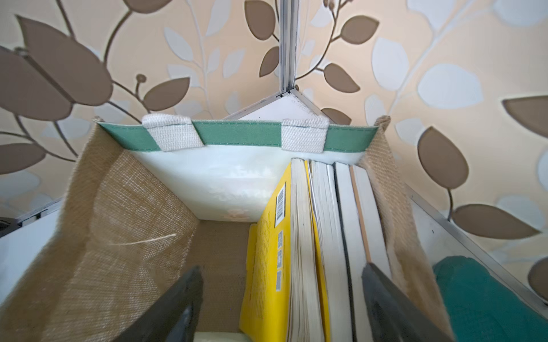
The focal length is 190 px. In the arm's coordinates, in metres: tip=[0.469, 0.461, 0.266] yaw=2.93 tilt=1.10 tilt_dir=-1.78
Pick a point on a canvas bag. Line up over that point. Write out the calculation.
Canvas bag: at (158, 211)
Going straight down, the gripper lands at: (279, 291)
Offset right in the image ≈ -0.153 m
Offset up in the image ≈ 0.085 m
Image right, in the arm's axes = (cos(yaw), sin(yaw)) = (cos(2.93), sin(2.93)) = (-0.978, 0.210)
Image up, in the arm's axes = (-sin(yaw), cos(yaw)) = (-0.210, -0.978)
Move = offset right * image right + offset up * image up = -0.153 * (-0.978, 0.210) + 0.085 * (-0.210, -0.978) = (0.132, -0.115) m
New position = tip + move = (0.469, 0.461) + (0.132, -0.115) = (0.601, 0.346) m
Distance to move = sqrt(0.132^2 + (-0.115)^2) = 0.175 m
Lined up before the move (within 0.02 m)? 0.175 >= 0.02, so no
